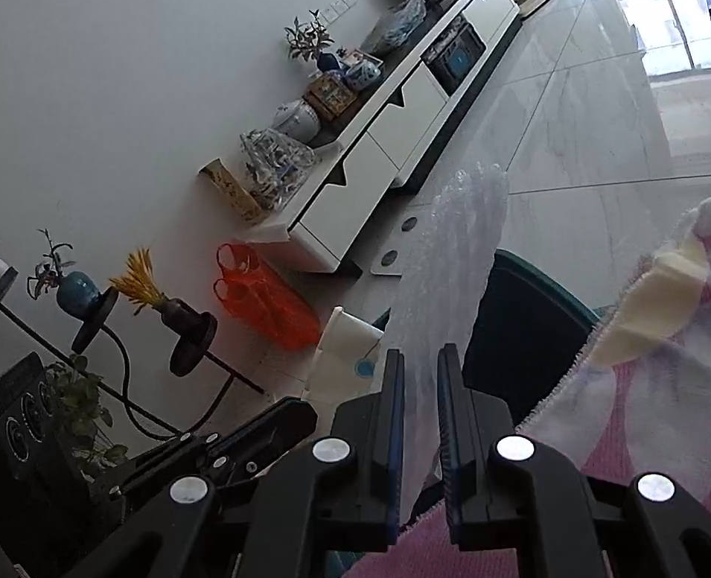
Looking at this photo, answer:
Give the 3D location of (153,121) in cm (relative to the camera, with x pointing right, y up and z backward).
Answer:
(-78.3, 60.6, -153.4)

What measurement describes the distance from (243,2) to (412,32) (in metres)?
0.834

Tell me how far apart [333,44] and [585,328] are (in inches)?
82.03

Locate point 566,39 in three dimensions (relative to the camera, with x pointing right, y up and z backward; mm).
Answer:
(1017, 1231, -1846)

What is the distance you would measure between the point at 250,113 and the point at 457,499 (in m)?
1.900

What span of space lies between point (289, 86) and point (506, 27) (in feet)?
4.298

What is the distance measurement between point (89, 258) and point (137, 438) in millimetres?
669

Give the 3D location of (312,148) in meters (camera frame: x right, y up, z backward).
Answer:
(-0.176, 0.540, -1.720)

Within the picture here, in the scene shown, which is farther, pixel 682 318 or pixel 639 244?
pixel 639 244

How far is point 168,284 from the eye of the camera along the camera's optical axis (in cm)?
161.2

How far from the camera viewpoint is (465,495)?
0.219ft

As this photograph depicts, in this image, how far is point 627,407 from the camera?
0.390ft

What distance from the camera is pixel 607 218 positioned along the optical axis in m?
1.083

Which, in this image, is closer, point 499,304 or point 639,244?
point 499,304

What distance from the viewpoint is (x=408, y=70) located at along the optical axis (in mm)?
1757

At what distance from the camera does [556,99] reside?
5.216 ft

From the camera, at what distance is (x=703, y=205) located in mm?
130

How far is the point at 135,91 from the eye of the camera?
4.839 ft

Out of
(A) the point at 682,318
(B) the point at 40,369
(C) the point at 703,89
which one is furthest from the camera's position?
(C) the point at 703,89

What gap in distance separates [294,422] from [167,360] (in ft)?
5.113

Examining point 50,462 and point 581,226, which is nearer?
point 50,462

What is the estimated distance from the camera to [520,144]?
1.565 m

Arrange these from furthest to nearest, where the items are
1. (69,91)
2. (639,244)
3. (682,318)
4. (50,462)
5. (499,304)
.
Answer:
(69,91)
(639,244)
(499,304)
(50,462)
(682,318)
